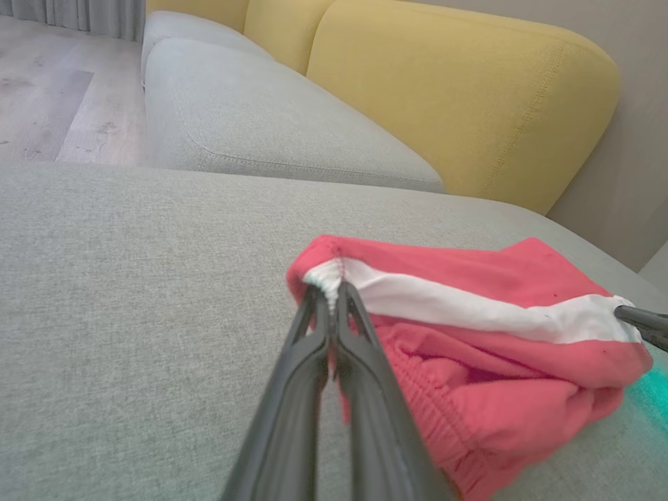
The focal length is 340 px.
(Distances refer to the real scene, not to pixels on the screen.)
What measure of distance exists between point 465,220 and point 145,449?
0.398m

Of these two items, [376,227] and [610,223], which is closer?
[376,227]

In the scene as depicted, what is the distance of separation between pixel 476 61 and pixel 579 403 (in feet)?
2.609

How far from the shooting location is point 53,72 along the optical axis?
1618mm

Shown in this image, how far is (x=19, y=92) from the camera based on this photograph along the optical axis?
1.302 m

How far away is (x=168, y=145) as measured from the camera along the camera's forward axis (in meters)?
0.571

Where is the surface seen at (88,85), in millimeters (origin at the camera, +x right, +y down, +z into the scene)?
(-1171, -785, 1592)

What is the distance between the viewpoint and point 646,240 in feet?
2.483

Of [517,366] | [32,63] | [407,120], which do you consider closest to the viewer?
[517,366]

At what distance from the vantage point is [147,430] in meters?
0.126

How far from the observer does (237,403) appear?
145 mm

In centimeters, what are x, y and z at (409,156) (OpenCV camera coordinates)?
(16.7, -20.9, 76.7)

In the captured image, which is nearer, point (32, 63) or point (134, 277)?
point (134, 277)

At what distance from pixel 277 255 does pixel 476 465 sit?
6.70 inches

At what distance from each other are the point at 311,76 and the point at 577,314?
1506mm

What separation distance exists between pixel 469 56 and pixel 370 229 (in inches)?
26.70

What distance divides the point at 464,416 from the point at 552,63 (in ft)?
2.538

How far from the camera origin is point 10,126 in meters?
1.066

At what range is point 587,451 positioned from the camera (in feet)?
0.613

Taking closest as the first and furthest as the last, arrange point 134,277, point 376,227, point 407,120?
point 134,277, point 376,227, point 407,120

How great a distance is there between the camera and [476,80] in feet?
2.487

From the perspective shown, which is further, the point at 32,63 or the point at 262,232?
the point at 32,63

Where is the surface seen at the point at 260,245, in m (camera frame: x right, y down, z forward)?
(-0.053, -0.003, 0.244)
